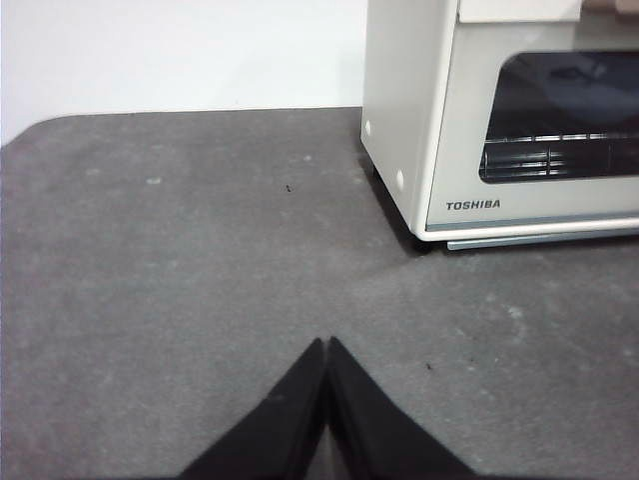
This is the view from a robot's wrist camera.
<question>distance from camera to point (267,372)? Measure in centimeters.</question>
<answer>27.5 cm from the camera.</answer>
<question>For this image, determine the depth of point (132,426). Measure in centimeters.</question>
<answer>Estimated at 24.4 cm.</answer>
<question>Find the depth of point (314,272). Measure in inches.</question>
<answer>14.2 in.</answer>
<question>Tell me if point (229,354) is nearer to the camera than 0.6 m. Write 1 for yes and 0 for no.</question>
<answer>1</answer>
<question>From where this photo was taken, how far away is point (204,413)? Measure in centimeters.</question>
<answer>I'd say 25.1 cm.</answer>
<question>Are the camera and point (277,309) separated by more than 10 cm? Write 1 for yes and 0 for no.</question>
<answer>1</answer>
